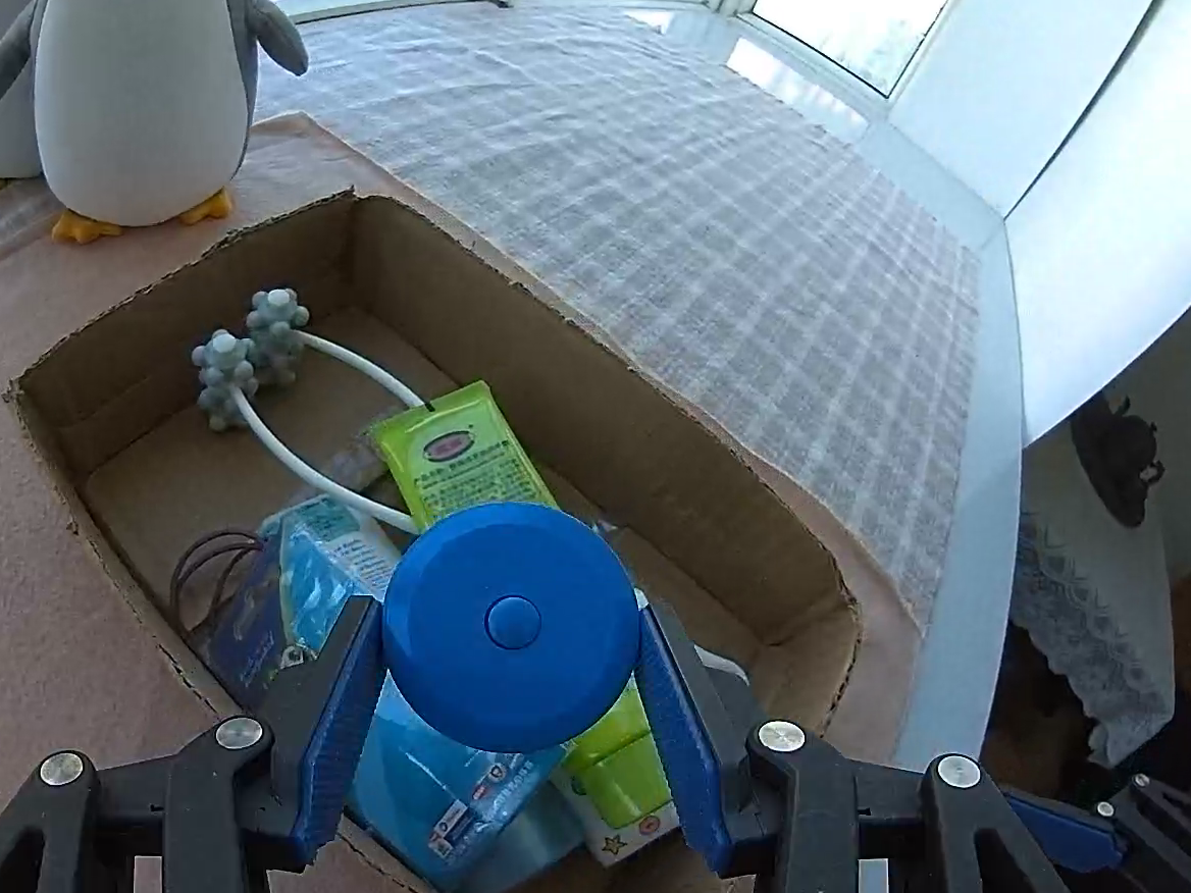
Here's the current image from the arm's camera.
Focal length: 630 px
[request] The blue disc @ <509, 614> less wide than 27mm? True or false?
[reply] false
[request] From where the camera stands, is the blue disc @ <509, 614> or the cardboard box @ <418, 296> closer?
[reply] the blue disc
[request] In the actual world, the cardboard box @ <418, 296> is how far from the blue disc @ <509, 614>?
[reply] about 18.0cm
